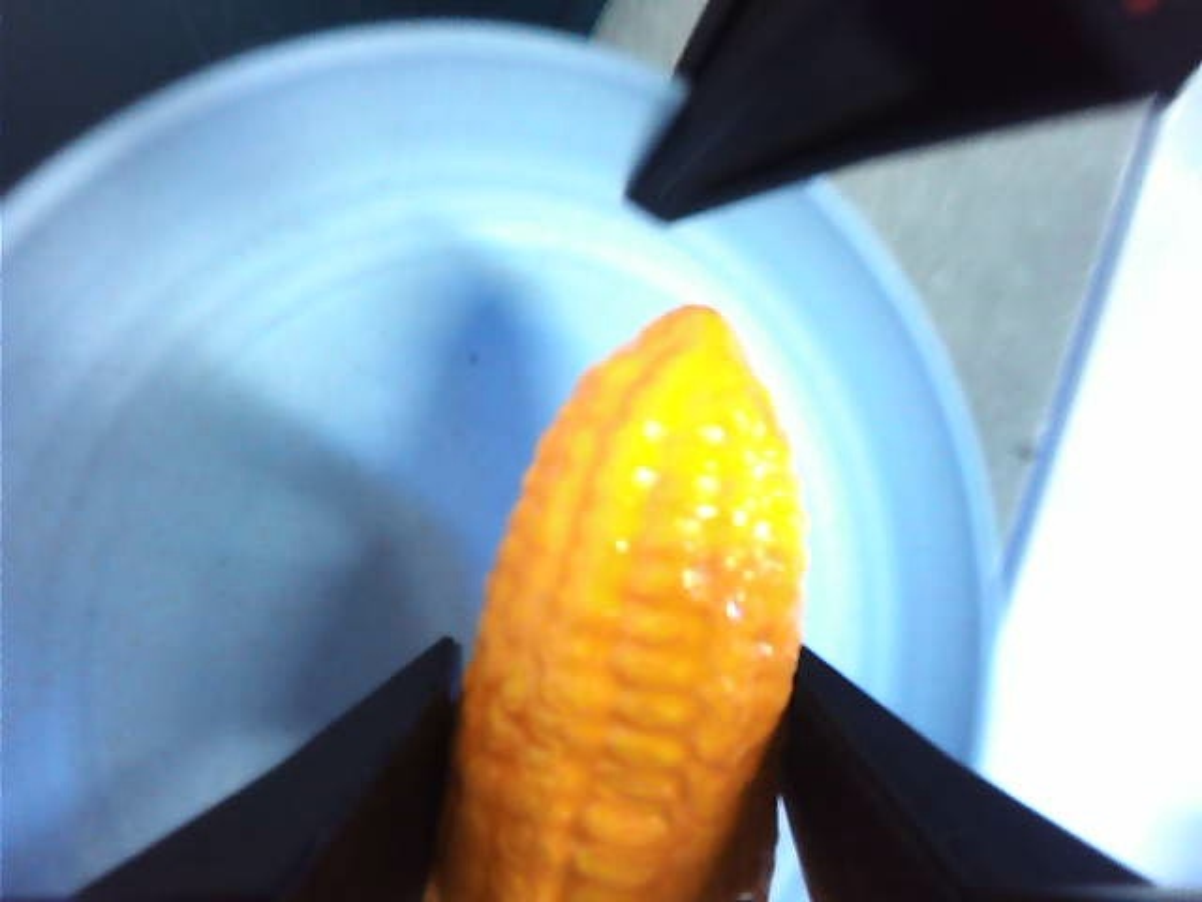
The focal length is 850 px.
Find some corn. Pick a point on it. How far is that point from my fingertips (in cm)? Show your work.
Where the fingertips would meet: pixel (621, 657), depth ≈ 12.3 cm
Corn: pixel (628, 684), depth ≈ 9.7 cm
Ahead = object depth − fingertip depth = 9.7 − 12.3 = -2.6 cm
Right of the fingertips ≈ 0.1 cm
Down from the fingertips ≈ -0.3 cm
Distance = √(ahead² + right² + down²) = √((-2.6)² + 0.1² + (-0.3)²) = 2.6 cm
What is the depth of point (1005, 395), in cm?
31.3
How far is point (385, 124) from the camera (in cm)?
16.9
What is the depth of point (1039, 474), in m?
0.314
